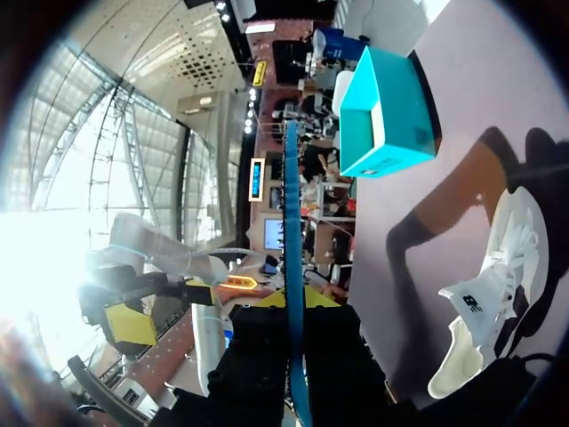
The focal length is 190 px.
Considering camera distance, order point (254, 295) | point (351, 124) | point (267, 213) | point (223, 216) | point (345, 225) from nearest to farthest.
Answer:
point (351, 124) < point (345, 225) < point (254, 295) < point (223, 216) < point (267, 213)

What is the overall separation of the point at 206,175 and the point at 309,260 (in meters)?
4.849

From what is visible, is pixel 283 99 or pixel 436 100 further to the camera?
pixel 283 99

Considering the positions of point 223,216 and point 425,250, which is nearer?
point 425,250

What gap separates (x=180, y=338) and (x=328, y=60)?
20.594ft

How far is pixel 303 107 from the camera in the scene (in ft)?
10.996

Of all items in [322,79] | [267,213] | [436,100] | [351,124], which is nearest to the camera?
[436,100]

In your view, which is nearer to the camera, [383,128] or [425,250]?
[383,128]

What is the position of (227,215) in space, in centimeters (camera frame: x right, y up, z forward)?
(-256.7, 11.6, 656.0)

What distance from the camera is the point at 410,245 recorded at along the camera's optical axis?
42.6 cm

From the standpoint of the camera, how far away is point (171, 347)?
2.143 m

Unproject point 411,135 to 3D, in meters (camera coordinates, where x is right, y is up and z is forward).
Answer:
(0.234, 0.171, 0.306)

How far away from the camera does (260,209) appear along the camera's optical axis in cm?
713.6

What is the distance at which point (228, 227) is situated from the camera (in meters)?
6.691

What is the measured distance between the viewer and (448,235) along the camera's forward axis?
28.3 cm

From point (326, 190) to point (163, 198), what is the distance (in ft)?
15.800

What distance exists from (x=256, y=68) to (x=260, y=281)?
21.935 feet

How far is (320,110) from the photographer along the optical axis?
3.238 metres

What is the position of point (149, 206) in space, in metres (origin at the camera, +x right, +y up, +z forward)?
(-4.160, 0.341, 4.092)

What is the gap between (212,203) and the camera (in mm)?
6144

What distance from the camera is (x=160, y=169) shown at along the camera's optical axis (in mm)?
4426

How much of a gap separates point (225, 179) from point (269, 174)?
1713mm

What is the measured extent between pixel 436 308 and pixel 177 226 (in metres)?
6.459
